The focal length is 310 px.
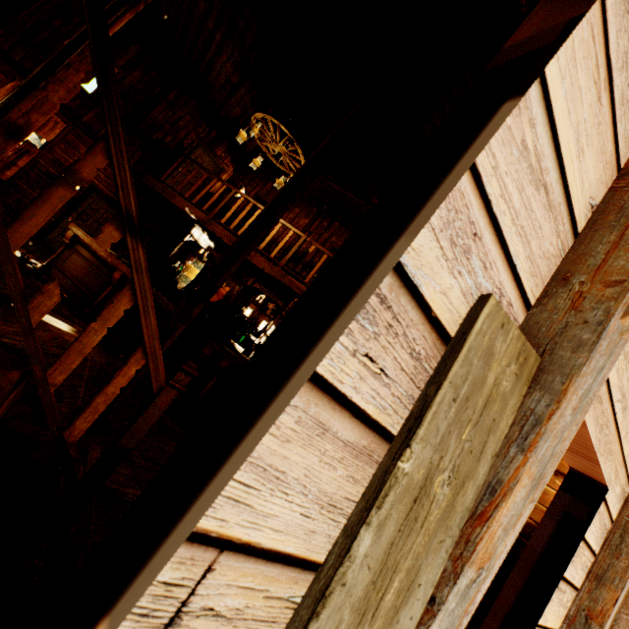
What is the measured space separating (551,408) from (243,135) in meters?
6.69

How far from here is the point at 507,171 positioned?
2.20 feet

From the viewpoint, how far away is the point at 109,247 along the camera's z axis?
163 cm

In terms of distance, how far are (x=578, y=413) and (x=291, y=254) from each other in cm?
699

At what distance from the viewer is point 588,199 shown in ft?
2.91

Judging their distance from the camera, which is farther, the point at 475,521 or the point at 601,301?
the point at 601,301

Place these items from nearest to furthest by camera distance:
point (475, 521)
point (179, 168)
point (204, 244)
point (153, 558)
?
point (153, 558) < point (475, 521) < point (204, 244) < point (179, 168)

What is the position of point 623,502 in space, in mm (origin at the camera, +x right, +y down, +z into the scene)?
(2160, 1315, 2197)

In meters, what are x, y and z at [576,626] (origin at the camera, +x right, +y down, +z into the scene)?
(1.68, 2.00, 2.01)

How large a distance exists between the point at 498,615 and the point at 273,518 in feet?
7.32

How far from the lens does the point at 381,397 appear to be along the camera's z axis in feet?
2.07

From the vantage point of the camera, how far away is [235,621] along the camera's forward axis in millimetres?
566

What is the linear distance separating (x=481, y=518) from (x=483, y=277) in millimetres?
512

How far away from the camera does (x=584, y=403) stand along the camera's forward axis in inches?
29.9

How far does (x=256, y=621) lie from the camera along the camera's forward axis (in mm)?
593

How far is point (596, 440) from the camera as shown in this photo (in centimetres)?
149

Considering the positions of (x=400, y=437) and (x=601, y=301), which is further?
(x=601, y=301)

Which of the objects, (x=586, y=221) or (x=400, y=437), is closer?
(x=400, y=437)

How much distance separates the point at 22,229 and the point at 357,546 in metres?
1.85

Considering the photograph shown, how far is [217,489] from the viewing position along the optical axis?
50 cm

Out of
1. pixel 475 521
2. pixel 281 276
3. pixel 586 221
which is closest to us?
pixel 475 521

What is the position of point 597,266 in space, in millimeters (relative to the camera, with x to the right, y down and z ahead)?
(735, -124, 818)

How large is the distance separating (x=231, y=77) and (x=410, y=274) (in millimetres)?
9358
